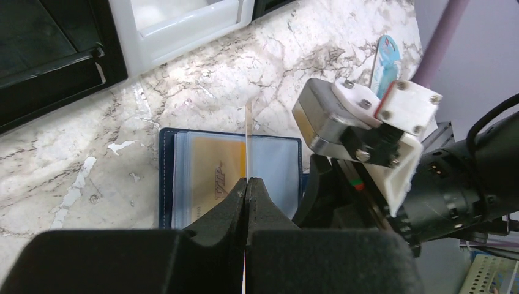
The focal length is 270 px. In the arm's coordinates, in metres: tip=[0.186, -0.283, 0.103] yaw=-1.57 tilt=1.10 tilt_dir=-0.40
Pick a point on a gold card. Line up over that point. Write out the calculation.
Gold card: at (216, 153)
Going straight down, the gripper lands at: (189, 180)
Offset right in the image ≈ 0.024 m
Offset up in the image ≈ 0.023 m
Image right, in the arm's axes = (cos(yaw), sin(yaw)) = (cos(-1.57), sin(-1.57)) = (0.001, -1.000)
Image up, in the arm's axes = (-sin(yaw), cos(yaw)) = (1.000, 0.001)
Move = offset right × image right + offset up × image up = 0.024 × (0.001, -1.000) + 0.023 × (1.000, 0.001) = (0.023, -0.024) m
Goal = tip + move = (0.186, -0.283) + (0.023, -0.024) = (0.209, -0.307) m
Distance to move = √(0.023² + (-0.024)²) = 0.033 m
Lined up before the move (within 0.02 m)? 0.033 ≥ 0.02, so no
